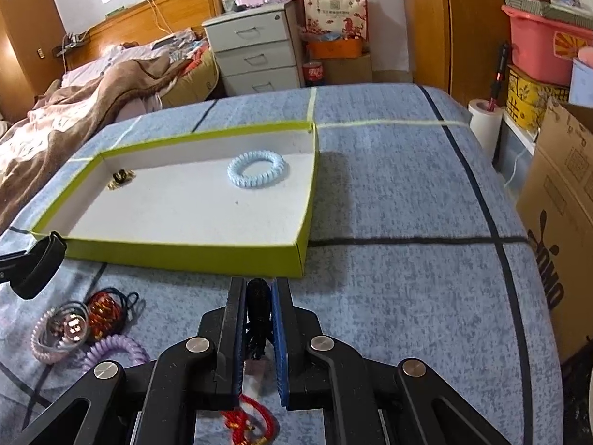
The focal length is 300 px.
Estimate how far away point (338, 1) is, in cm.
121.3
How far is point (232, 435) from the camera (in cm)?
12.0
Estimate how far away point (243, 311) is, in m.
0.091
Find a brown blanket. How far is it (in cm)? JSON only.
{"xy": [9, 193], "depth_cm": 58.9}
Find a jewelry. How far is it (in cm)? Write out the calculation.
Position in the image: (248, 158)
Opposite edges: (227, 173), (285, 164)
Size in the image = sqrt((285 - 227)^2 + (173 - 164)^2) = 59 px
Actual size: about 5.4 cm
Depth = focal length * actual size / size in the image = 300 * 5.4 / 59 = 27.5 cm
